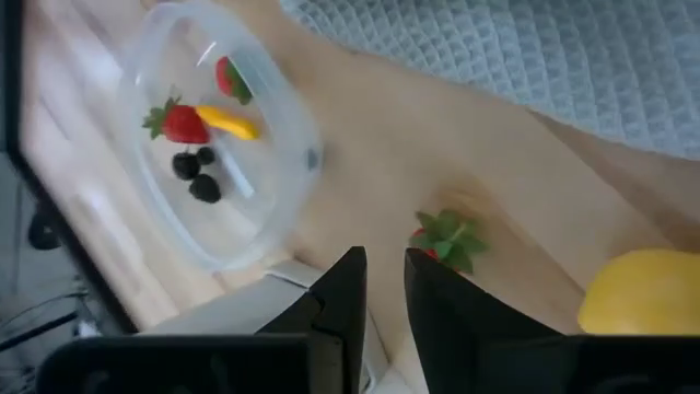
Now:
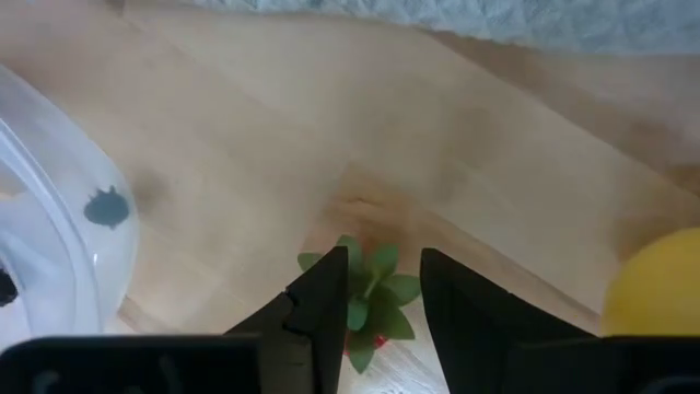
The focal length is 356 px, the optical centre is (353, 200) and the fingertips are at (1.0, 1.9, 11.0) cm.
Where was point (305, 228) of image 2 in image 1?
[420, 202]
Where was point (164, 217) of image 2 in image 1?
[336, 174]
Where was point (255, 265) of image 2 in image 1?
[382, 218]
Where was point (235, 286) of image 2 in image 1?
[364, 229]
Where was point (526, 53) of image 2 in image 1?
[578, 133]
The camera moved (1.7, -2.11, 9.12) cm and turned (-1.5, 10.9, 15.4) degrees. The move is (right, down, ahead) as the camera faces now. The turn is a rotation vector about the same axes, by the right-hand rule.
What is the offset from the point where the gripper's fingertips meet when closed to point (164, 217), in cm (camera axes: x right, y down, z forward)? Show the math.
Same point in image 1: (336, 174)
Lens distortion: small
With the camera's turn undone = (336, 174) rotated by (1.5, -10.9, -15.4) degrees = (259, 179)
Parallax in x = 259 - 164 = 95 px
Pixels from centre = 259 - 353 = -94 px
Depth = (focal length * move right - pixels from centre * move ahead) / parallax = (356 * 1.7 - (-94) * 9.12) / 95 = (605.2 - (-857.28)) / 95 = 1462.48 / 95 = 15.4 cm
Right of the camera = (x - centre x) * depth / focal length = (164 - 353) * 15.4 / 356 = -8.2 cm
Down from the camera = (y - centre y) * depth / focal length = (217 - 200) * 15.4 / 356 = 0.7 cm
From the fingertips = (right, down, depth) - fingertips = (-8.2, 0.7, 15.4) - (1.0, 1.9, 11.0) = (-9.2, -1.2, 4.4) cm
Would the fingertips close on that exact spot? no
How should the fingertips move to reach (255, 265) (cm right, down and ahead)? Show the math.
Same point in image 1: (382, 218)
Lens distortion: small
With the camera's turn undone = (382, 218) rotated by (1.5, -10.9, -15.4) degrees = (317, 209)
Parallax in x = 317 - 255 = 62 px
Pixels from centre = 317 - 353 = -36 px
Depth = (focal length * move right - pixels from centre * move ahead) / parallax = (356 * 1.7 - (-36) * 9.12) / 62 = (605.2 - (-328.32)) / 62 = 933.52 / 62 = 15.1 cm
Right of the camera = (x - centre x) * depth / focal length = (255 - 353) * 15.1 / 356 = -4.2 cm
Down from the camera = (y - centre y) * depth / focal length = (265 - 200) * 15.1 / 356 = 2.8 cm
From the fingertips = (right, down, depth) - fingertips = (-4.2, 2.8, 15.1) - (1.0, 1.9, 11.0) = (-5.2, 0.9, 4.1) cm
Would the fingertips close on that exact spot? no
